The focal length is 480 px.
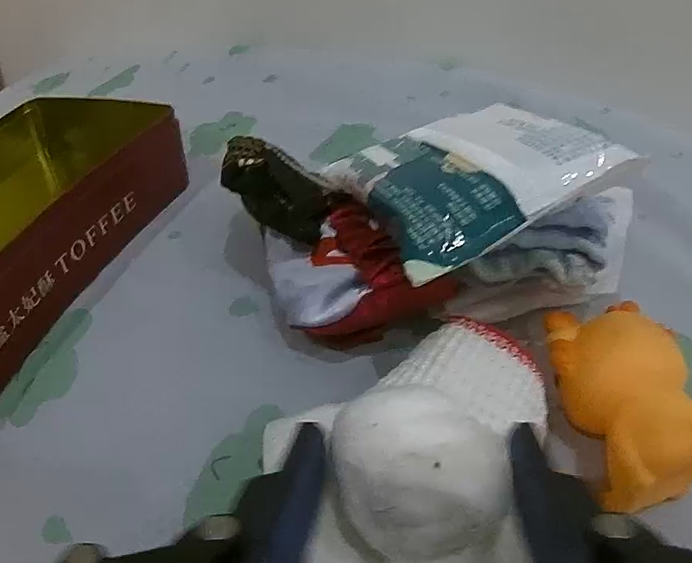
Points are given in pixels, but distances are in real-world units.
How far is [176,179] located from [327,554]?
8.99 inches

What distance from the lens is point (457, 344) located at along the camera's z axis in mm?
139

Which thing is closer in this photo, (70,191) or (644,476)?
(644,476)

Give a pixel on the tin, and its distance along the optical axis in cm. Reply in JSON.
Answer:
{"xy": [55, 266], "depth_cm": 20.2}

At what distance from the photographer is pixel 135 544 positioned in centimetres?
13.6

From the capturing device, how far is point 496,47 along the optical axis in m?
0.362

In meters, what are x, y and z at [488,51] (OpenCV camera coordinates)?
(0.115, -0.199, 0.368)

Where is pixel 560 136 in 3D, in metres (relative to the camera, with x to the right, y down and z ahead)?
(0.071, -0.051, 0.148)

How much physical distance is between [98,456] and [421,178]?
0.516ft

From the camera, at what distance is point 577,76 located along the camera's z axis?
0.344 m

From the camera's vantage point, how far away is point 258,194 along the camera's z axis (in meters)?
0.198

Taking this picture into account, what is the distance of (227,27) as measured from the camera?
1.487 feet

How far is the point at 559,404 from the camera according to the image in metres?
0.166

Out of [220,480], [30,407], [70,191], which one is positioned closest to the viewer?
[220,480]

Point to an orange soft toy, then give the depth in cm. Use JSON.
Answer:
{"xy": [640, 406], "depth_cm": 12.8}

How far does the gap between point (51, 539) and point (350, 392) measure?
13.0 cm

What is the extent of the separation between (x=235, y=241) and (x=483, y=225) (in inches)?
5.75

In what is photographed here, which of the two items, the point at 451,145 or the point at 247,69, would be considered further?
the point at 247,69

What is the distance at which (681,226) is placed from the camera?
245 mm
